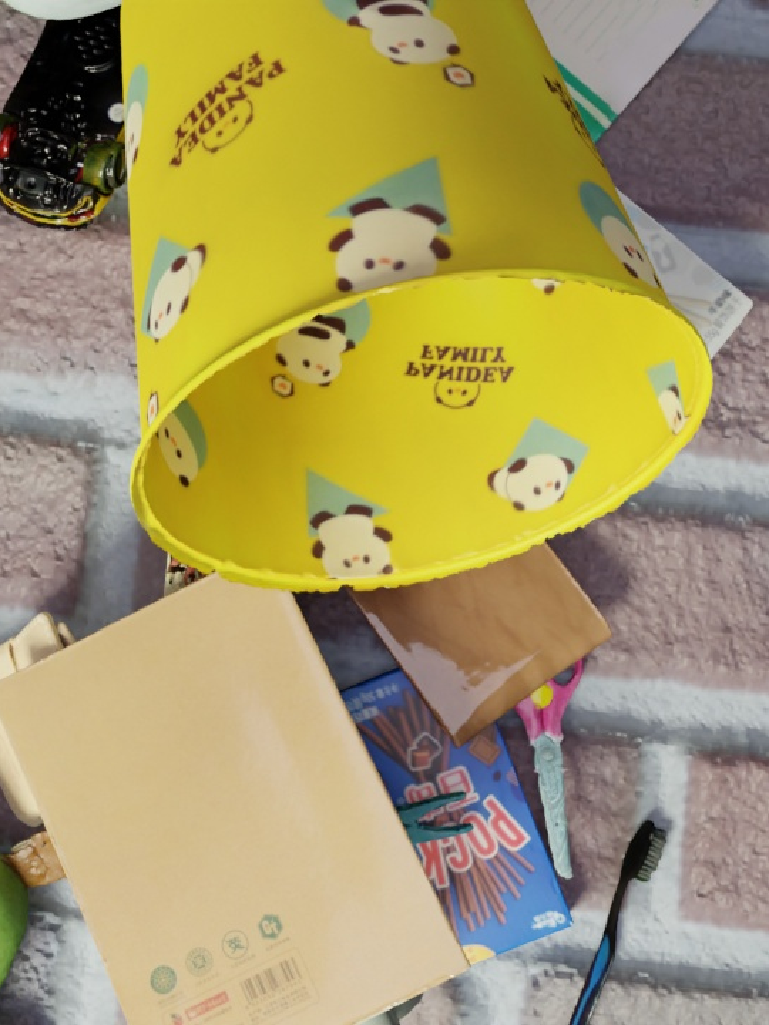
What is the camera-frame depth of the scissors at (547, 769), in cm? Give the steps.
Edges: (577, 661), (564, 879)
Real size across the view ~ 11.3 cm
Size in the image = sqrt((577 - 564)**2 + (879 - 661)**2) = 218 px
Focal length ~ 1310 px
Depth = focal length * real size / size in the image = 1310 * 11.3 / 218 = 67.9 cm
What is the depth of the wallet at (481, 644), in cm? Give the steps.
Edges: (403, 671), (559, 559)
Real size across the view ~ 9.8 cm
Size in the image = sqrt((559 - 403)**2 + (671 - 559)**2) = 192 px
Depth = focal length * real size / size in the image = 1310 * 9.8 / 192 = 66.9 cm
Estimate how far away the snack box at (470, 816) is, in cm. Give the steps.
Edges: (399, 671), (529, 944)
Real size across the view ~ 15.7 cm
Size in the image = sqrt((529 - 399)**2 + (944 - 671)**2) = 302 px
Depth = focal length * real size / size in the image = 1310 * 15.7 / 302 = 68.1 cm
